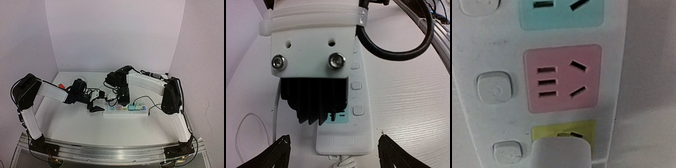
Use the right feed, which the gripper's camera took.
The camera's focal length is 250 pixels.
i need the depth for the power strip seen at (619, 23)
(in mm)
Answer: 102 mm
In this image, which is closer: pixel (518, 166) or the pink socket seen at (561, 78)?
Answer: the pink socket seen at (561, 78)
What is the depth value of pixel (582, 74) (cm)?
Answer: 11.2 cm
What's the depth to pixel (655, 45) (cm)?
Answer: 14.6 cm
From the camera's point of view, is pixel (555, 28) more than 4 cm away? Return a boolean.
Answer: true
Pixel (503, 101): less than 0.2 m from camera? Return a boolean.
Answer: true
